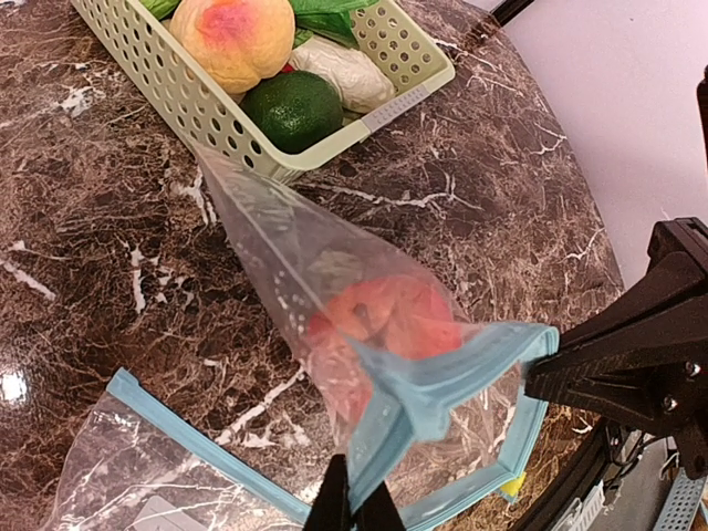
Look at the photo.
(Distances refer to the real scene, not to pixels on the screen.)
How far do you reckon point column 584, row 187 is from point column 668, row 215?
0.180 m
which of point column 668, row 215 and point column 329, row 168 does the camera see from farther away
I'd go with point column 668, row 215.
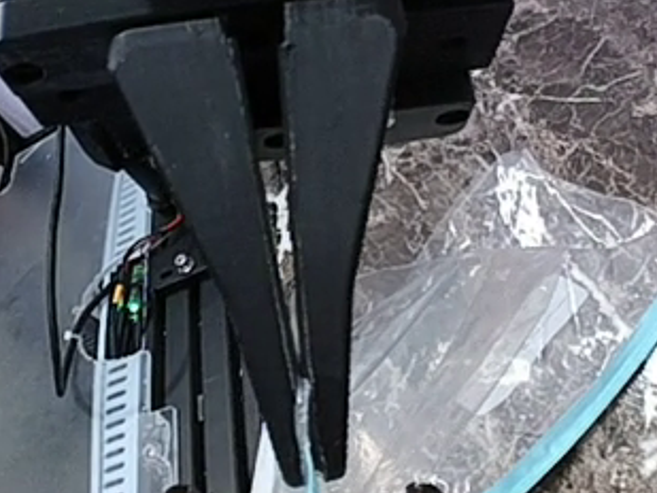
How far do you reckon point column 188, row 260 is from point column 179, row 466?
0.152 m
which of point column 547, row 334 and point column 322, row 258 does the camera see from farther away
I'd go with point column 547, row 334.
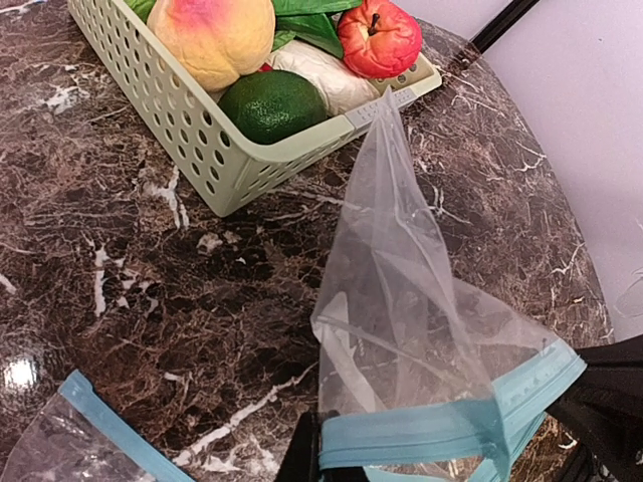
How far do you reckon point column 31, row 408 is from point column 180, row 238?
0.134 m
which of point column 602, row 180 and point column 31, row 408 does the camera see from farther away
I'd go with point column 602, row 180.
